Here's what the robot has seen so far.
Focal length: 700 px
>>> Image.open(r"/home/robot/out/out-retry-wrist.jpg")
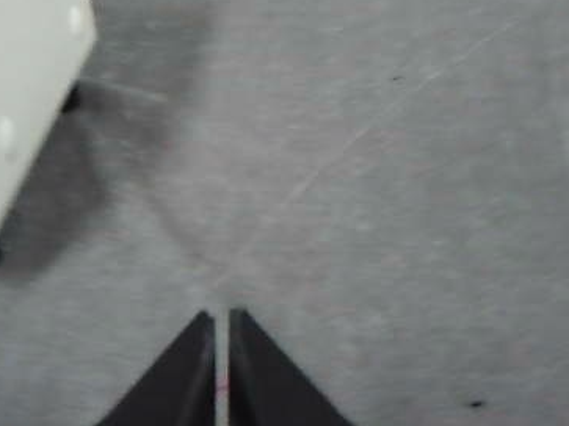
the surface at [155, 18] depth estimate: 52 cm.
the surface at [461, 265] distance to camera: 31 cm.
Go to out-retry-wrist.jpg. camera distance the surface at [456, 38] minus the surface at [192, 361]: 38 cm.
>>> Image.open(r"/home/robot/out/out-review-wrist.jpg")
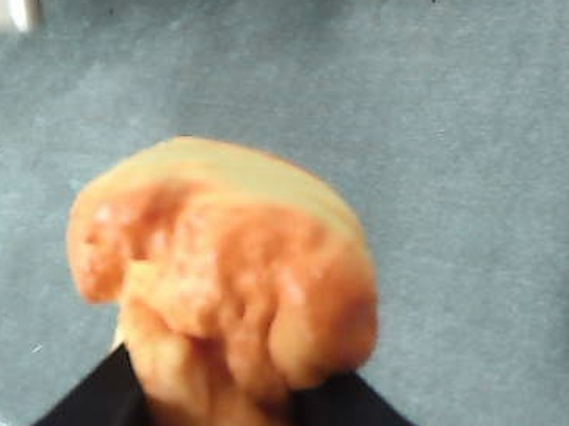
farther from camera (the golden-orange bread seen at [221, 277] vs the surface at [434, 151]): The surface at [434, 151].
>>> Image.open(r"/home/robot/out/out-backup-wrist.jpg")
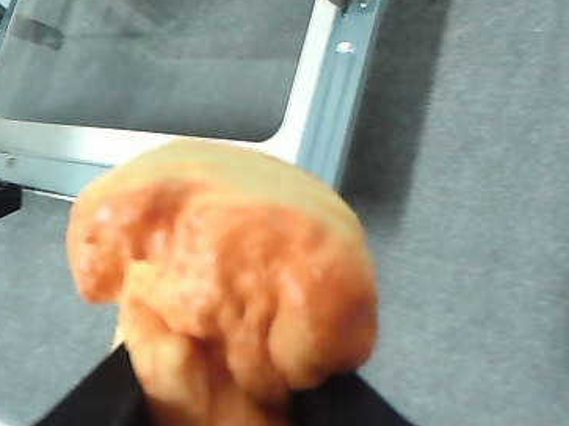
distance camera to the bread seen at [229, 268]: 9 cm.
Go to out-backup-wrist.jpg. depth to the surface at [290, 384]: 9 cm.
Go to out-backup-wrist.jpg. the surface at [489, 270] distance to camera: 29 cm.
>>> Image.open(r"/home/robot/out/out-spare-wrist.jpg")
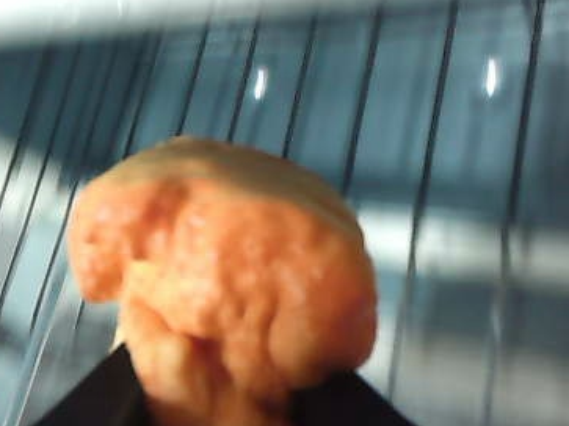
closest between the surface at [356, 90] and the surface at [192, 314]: The surface at [192, 314].
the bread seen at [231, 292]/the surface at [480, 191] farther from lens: The surface at [480, 191].
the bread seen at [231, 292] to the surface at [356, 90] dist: 20 cm.
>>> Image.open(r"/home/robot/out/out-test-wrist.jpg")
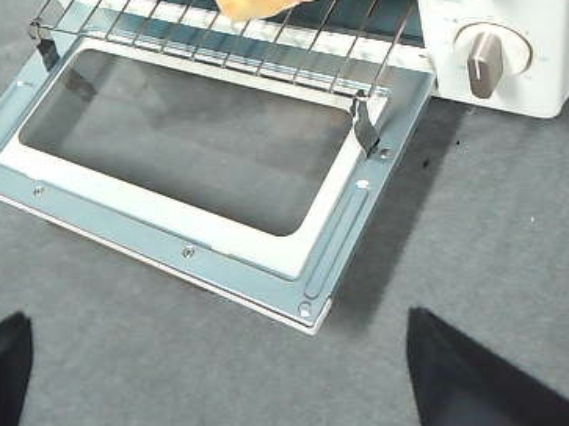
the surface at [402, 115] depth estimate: 40 cm.
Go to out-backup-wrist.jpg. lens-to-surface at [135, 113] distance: 41 cm.
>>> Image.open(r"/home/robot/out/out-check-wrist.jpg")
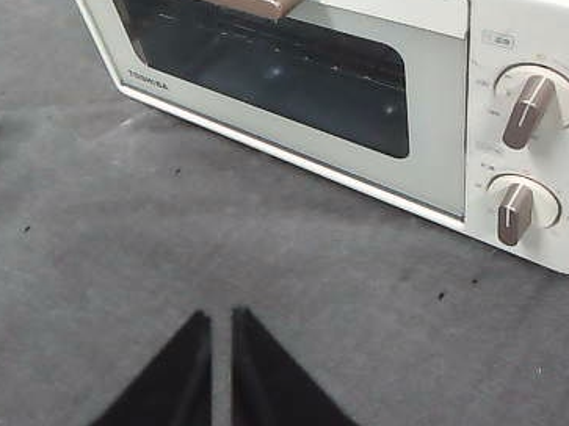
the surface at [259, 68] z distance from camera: 45 cm.
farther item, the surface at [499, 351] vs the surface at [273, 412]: The surface at [499, 351].
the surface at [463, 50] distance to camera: 33 cm.
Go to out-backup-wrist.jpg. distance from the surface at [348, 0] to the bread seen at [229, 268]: 24 cm.
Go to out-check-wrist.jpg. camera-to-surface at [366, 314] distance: 44 cm.
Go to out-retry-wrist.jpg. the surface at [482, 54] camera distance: 47 cm.
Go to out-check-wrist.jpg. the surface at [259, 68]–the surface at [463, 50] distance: 16 cm.
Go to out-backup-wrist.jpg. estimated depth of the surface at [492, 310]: 28 cm.
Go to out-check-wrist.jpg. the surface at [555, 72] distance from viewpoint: 30 cm.
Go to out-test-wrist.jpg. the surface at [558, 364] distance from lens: 36 cm.
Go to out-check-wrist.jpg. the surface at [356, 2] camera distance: 34 cm.
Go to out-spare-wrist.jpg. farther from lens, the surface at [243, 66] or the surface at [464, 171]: The surface at [243, 66].
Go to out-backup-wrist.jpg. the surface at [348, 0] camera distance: 30 cm.
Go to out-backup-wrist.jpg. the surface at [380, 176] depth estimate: 32 cm.
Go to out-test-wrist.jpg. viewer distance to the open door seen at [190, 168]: 47 cm.
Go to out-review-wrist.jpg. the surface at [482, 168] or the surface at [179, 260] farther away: The surface at [482, 168].
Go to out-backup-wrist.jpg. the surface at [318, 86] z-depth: 30 cm.
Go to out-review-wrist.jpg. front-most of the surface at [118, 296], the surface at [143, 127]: The surface at [118, 296].
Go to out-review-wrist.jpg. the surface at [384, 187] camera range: 32 cm.
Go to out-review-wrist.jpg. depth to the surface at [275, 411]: 9 cm.
